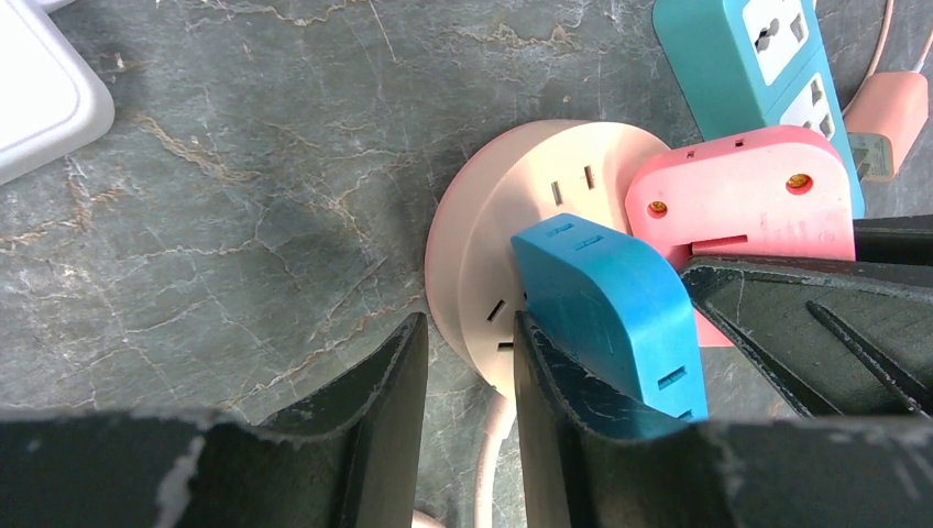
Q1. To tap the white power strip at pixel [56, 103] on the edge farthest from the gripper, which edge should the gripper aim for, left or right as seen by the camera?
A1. left

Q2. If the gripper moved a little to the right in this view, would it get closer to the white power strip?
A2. no

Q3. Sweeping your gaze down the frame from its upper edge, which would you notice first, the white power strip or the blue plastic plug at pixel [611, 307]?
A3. the white power strip

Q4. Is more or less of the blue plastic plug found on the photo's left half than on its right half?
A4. less

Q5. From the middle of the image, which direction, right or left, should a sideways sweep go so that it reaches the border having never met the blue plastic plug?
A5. left

